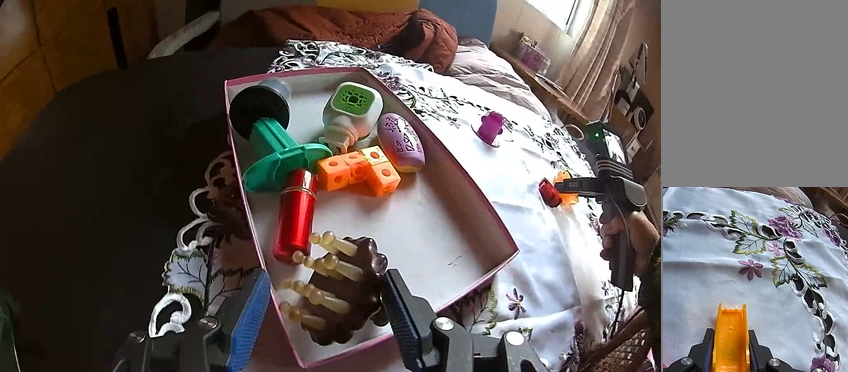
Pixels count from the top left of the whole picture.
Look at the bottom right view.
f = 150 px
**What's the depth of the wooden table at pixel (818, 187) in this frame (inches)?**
Approximately 23.4 in.

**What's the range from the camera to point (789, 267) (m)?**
0.191 m or so.

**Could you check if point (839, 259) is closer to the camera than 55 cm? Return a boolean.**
True

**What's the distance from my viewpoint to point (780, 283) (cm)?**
That's 17.2 cm.

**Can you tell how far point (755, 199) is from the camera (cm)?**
Roughly 26.5 cm from the viewpoint.

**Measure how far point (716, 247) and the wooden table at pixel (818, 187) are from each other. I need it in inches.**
~28.5 in

